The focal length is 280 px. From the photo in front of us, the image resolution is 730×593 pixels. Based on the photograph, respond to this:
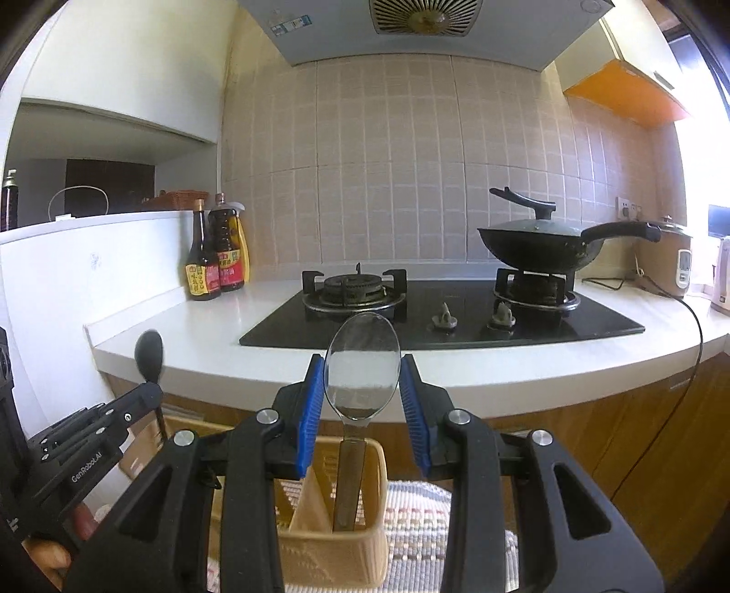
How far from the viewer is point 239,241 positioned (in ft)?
2.607

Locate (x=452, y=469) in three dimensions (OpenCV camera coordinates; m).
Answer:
(0.024, 0.047, 0.063)

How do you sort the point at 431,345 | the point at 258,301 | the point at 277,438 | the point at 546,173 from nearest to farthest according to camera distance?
the point at 277,438
the point at 431,345
the point at 258,301
the point at 546,173

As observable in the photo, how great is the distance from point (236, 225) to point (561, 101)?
1.216 meters

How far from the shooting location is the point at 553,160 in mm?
703

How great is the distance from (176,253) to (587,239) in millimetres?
951

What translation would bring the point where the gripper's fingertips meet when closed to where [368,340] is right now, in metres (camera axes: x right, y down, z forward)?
(0.001, -0.016, 0.002)

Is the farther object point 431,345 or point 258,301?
point 258,301

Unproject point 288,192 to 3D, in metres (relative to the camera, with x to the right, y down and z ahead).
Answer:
(-0.241, -0.335, 0.828)

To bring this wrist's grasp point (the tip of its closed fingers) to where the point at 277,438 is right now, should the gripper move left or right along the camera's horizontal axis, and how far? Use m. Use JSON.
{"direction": "left", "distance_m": 0.026}

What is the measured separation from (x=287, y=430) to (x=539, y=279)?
24.39 inches

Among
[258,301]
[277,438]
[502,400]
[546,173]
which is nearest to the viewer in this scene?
[277,438]

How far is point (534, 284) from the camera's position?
1.756 ft

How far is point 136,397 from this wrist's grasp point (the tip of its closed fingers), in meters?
0.157

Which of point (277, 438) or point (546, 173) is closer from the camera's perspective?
point (277, 438)

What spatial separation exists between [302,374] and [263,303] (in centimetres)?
34.9

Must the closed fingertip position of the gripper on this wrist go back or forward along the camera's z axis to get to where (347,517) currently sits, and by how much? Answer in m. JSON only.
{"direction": "back", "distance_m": 0.020}

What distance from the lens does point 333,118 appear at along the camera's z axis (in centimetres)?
75.0

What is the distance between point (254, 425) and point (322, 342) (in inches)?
13.01

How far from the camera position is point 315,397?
0.093 meters

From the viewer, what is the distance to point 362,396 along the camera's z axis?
0.393ft

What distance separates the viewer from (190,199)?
2.324 feet

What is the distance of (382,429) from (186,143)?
3.222 ft

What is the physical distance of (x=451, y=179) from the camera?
2.528ft

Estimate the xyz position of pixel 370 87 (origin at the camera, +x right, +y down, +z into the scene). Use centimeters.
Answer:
(2.2, -66.6, 71.0)

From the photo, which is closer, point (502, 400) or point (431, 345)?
point (502, 400)

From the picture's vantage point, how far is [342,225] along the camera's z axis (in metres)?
0.841
